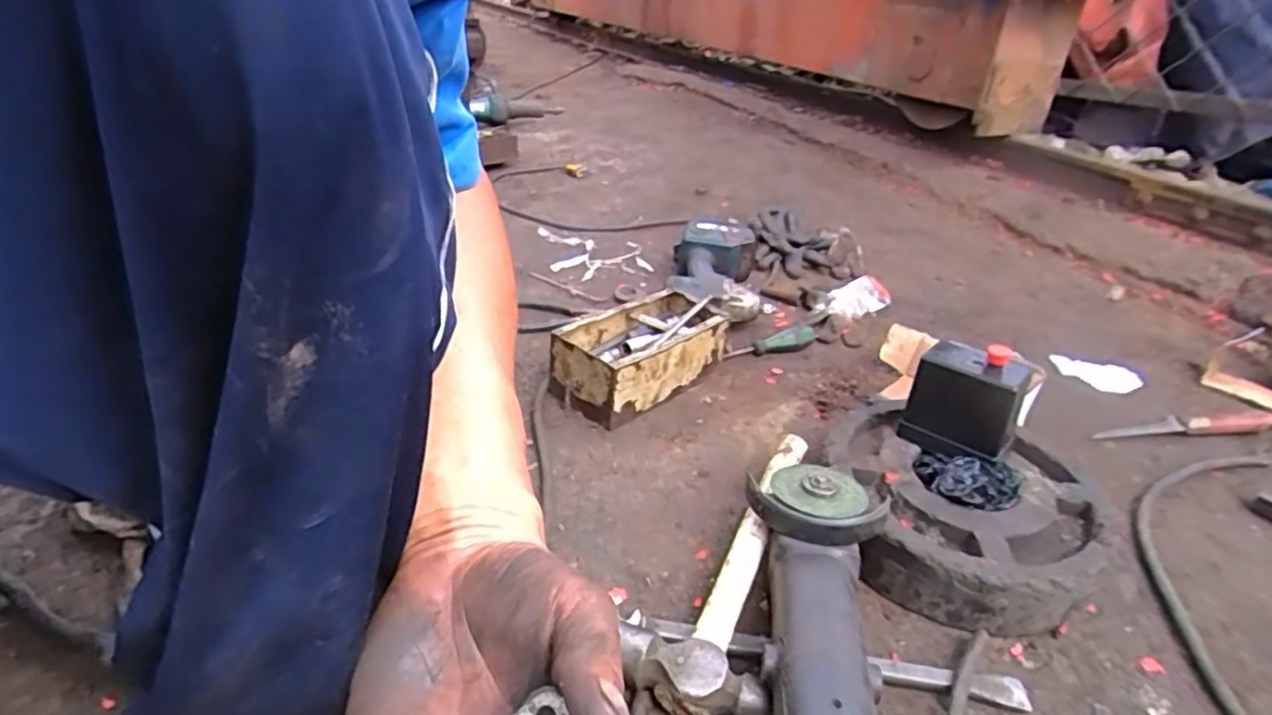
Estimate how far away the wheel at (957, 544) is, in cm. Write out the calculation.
Edges: (821, 455), (1108, 537)
Real size ≈ 26.6 cm
Size in the image = √((1108 - 821)² + (537 - 455)²) = 298 px
Focal length ≈ 700 px
Distance = focal length × real size / size in the image = 700 × 26.6 / 298 = 62.5 cm
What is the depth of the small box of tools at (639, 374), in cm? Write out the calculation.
Edges: (552, 394), (727, 317)
Real size ≈ 22.6 cm
Size in the image = √((727 - 552)² + (394 - 317)²) = 191 px
Distance = focal length × real size / size in the image = 700 × 22.6 / 191 = 82.8 cm
